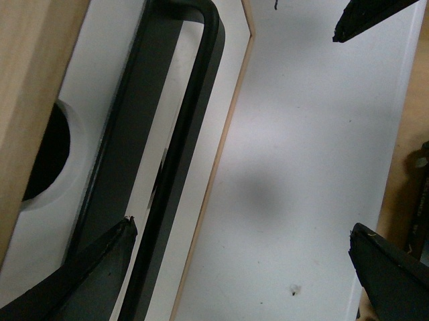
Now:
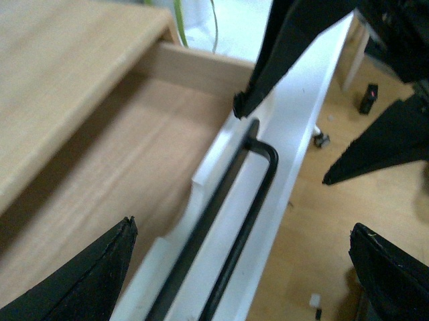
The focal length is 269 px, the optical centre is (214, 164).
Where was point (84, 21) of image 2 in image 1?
out of view
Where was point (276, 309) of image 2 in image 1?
hidden
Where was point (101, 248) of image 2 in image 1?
on the gripper
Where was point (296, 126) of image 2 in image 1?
out of view
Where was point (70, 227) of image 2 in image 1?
hidden
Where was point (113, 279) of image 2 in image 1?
on the gripper
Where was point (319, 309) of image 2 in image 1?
hidden
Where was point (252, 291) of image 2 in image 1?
hidden
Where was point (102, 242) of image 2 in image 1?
on the gripper
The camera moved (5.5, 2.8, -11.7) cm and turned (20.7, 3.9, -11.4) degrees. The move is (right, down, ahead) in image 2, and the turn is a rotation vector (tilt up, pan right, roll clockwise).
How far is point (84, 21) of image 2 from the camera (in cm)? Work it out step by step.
Same point in image 1: out of view, so can't triangulate
Estimated depth ≈ 26.9 cm
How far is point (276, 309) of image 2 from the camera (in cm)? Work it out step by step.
Same point in image 1: hidden, so can't triangulate
Estimated depth ≈ 92.1 cm
